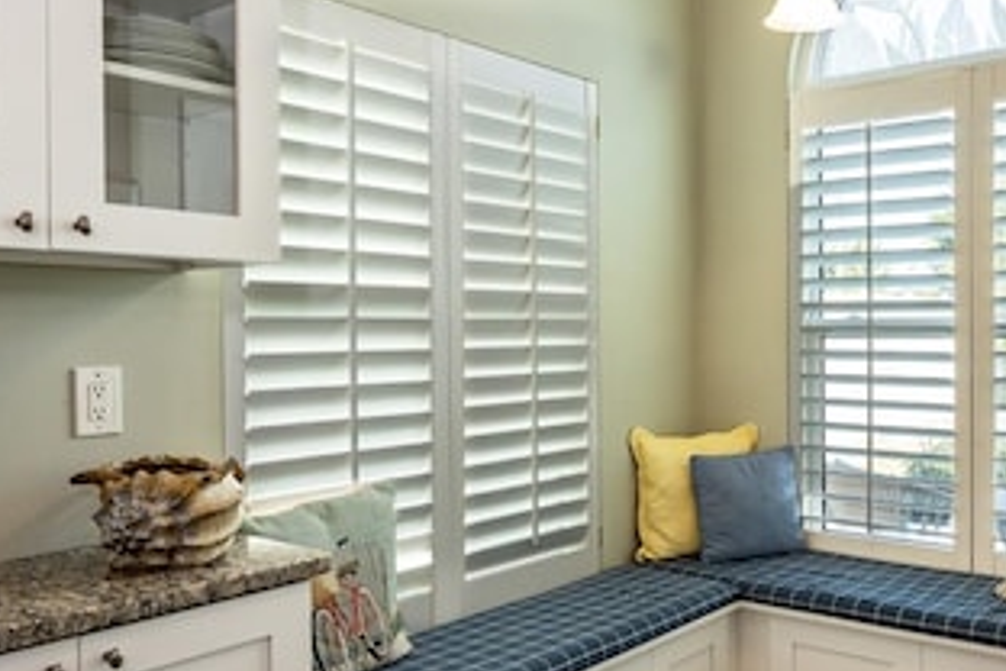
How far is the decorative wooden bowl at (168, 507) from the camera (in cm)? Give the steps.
Opposite edges: (69, 482), (246, 482)
Actual span: about 30.1 cm
Span in pixels = 246 - 69 = 177 px
Focal length: about 1010 px
Distance = focal length * actual span / span in pixels = 1010 * 30.1 / 177 = 171.8 cm
